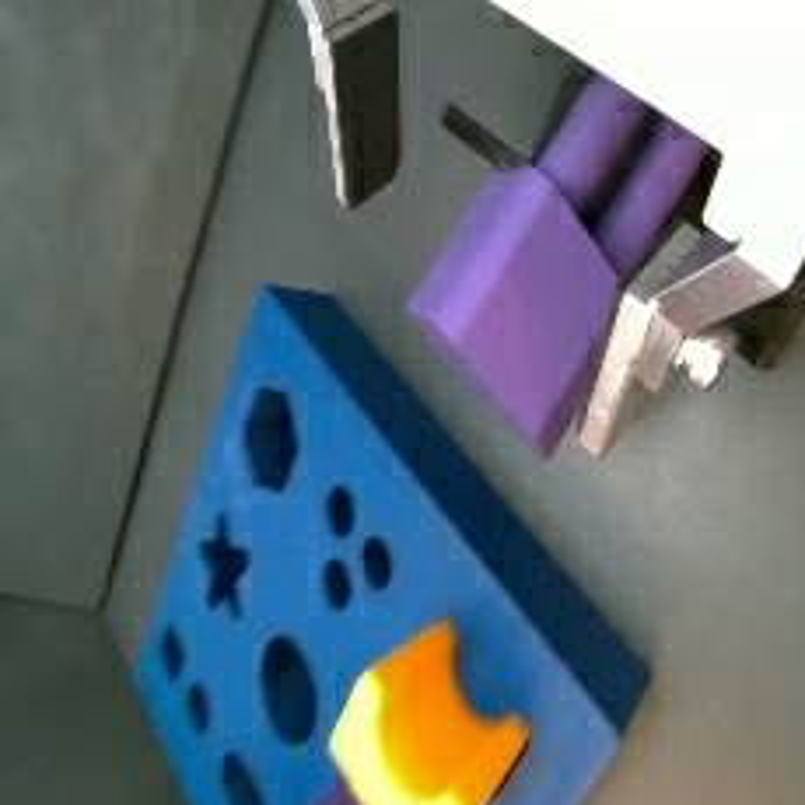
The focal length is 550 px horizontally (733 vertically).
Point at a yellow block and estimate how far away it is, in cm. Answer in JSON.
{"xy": [407, 743], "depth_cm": 19.4}
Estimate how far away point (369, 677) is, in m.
0.187
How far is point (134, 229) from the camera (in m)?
0.378
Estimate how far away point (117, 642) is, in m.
0.472
